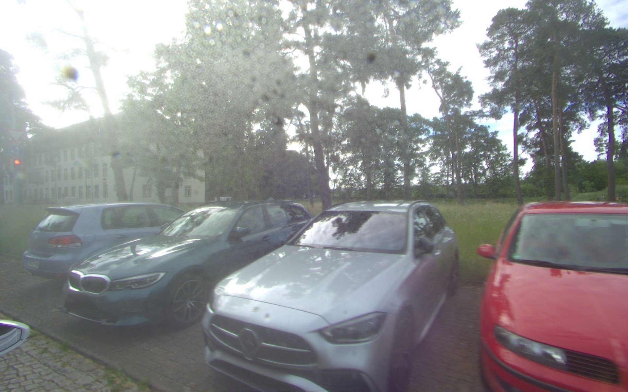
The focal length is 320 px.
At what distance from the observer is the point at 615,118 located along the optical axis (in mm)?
32385

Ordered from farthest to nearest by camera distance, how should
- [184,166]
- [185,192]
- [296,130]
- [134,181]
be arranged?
[185,192] > [134,181] > [184,166] > [296,130]

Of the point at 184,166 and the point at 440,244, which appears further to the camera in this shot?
the point at 184,166

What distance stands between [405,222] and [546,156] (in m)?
47.9

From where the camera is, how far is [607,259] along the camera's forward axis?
341 centimetres

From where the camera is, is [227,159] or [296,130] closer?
[296,130]

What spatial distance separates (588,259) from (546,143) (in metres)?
46.5

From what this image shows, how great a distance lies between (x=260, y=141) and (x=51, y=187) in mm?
67332

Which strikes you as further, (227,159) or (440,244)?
(227,159)

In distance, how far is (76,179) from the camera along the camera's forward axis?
6135 centimetres

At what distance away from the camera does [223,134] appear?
30.7ft

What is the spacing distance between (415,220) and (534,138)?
2032 inches

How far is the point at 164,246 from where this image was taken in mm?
4111

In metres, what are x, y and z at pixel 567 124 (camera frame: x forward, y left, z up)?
(36.57, -28.81, 8.48)

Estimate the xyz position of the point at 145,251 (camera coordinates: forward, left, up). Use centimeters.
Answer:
(401, 211, -59)

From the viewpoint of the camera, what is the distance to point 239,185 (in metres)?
24.7

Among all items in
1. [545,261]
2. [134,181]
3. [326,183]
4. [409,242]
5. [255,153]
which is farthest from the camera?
[134,181]

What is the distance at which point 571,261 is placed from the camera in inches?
139

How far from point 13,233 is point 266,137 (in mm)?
15865

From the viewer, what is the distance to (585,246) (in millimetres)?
4113

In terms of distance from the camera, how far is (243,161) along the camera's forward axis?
24.9 m

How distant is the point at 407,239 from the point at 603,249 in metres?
2.16

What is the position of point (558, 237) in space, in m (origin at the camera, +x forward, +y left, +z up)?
(3.69, -2.81, -0.40)
